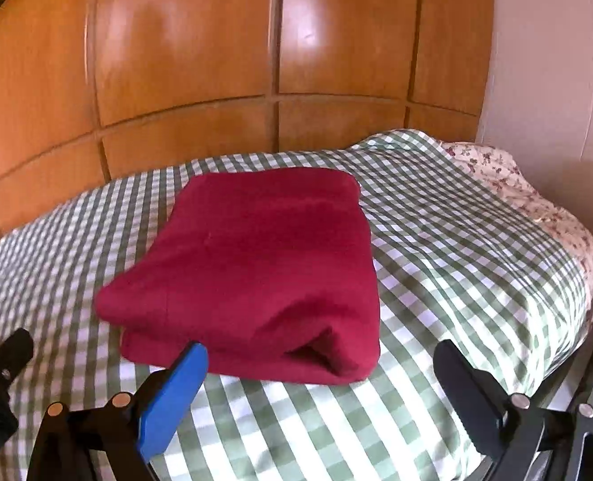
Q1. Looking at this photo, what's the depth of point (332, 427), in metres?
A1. About 0.145 metres

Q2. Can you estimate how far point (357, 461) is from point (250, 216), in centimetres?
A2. About 21.2 centimetres

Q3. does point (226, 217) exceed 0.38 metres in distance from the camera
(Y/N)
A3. N

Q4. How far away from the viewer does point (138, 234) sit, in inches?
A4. About 13.1 inches

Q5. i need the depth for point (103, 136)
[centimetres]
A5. About 43.4 centimetres

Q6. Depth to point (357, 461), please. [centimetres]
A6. About 12.8 centimetres

